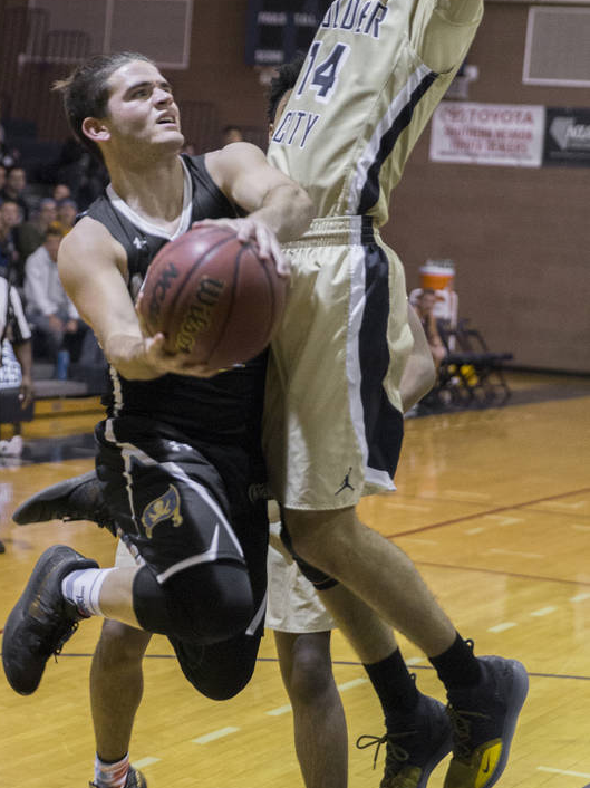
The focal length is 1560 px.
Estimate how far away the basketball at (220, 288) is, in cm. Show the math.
Endpoints: (158, 251), (265, 349)
True size ≈ 26.1 cm
Apparent size = sqrt((265 - 158)^2 + (349 - 251)^2) = 145 px
Distance from the camera = focal length * true size / apparent size = 1560 * 26.1 / 145 = 280.8 cm
